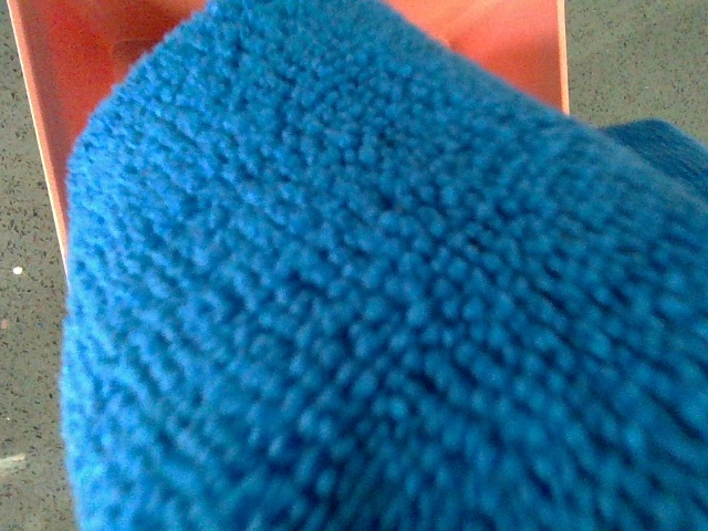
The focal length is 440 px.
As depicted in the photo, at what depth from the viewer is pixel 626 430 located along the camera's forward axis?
64 mm

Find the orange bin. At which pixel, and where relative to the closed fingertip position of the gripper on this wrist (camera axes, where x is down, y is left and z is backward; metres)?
(68,76), offset (-0.109, 0.135, -0.093)

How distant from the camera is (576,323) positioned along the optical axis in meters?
0.07

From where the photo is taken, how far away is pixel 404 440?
0.228ft

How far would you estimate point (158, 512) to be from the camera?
75mm

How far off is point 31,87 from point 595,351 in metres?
0.21

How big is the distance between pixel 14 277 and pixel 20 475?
0.12m

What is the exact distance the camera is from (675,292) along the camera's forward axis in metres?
0.07

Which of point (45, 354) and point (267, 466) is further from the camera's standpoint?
point (45, 354)

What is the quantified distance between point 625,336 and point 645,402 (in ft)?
0.03

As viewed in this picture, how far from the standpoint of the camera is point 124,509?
0.250ft

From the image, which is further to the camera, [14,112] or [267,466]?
[14,112]

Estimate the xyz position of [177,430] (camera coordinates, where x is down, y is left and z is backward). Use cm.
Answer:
(2.8, 3.1, -7.8)

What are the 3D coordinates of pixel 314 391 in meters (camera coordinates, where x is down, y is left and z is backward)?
(0.021, 0.007, -0.076)

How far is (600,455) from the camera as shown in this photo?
0.06 meters

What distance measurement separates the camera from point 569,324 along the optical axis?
75 millimetres

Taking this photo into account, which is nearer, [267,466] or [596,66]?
[267,466]

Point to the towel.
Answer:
[365,300]

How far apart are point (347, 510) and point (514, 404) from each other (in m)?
0.03
